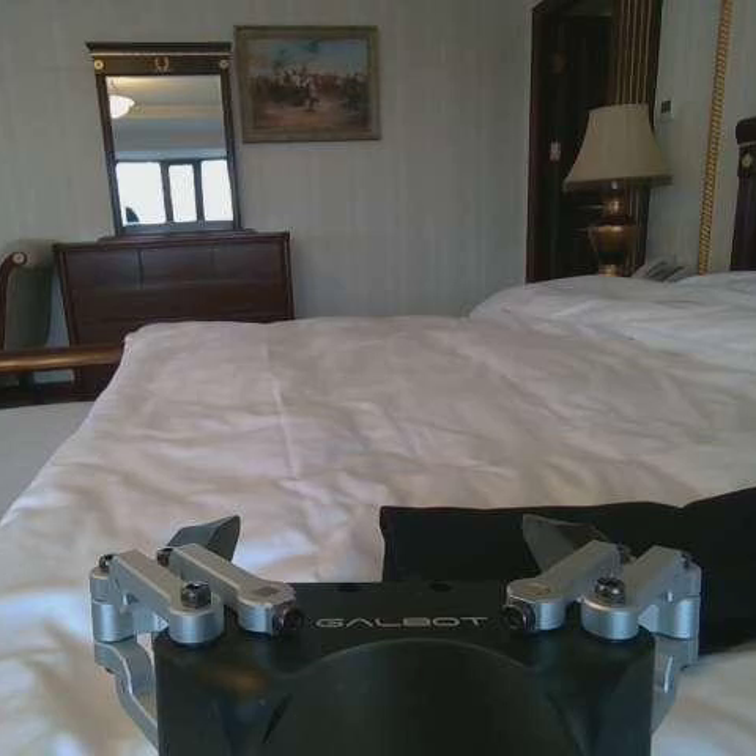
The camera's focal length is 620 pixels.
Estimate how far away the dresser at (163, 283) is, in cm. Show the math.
Actual size ≈ 112.3 cm
Edges: (63, 296), (288, 269)
Apparent size = sqrt((288 - 63)^2 + (296 - 269)^2) = 227 px
Distance from the camera = focal length * actual size / apparent size = 620 * 112.3 / 227 = 306.7 cm
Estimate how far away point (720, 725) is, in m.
0.33
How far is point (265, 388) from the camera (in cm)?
98.8
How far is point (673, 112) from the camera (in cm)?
259.7
